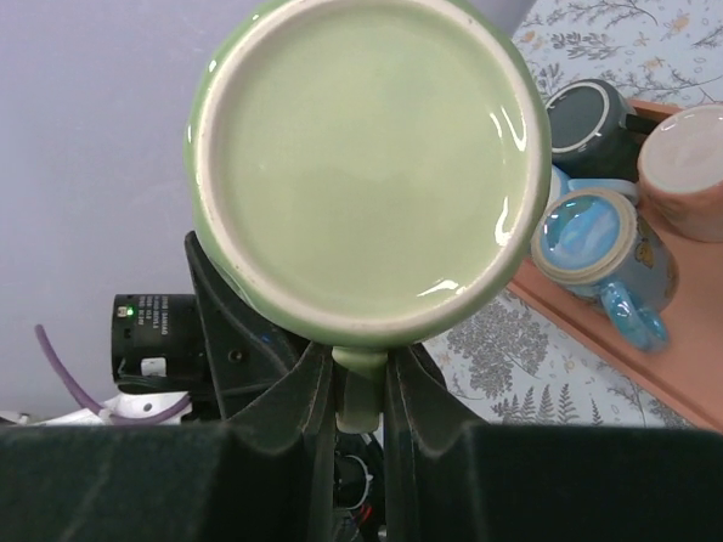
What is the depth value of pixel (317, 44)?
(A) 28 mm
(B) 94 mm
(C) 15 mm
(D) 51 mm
B
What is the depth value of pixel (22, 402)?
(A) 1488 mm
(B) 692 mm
B
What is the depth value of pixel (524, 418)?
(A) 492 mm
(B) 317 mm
A
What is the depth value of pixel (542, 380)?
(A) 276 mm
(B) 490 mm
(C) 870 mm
B
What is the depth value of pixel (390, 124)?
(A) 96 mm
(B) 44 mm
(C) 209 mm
A
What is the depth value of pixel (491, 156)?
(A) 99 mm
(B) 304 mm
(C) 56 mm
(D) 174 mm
A
